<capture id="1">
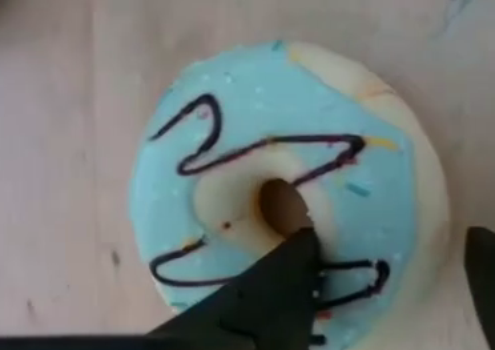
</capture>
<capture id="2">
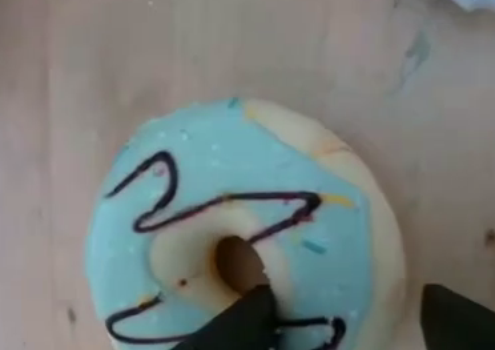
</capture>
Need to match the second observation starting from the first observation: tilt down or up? up
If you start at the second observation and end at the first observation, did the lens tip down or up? down
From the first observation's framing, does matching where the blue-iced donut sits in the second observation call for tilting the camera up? yes
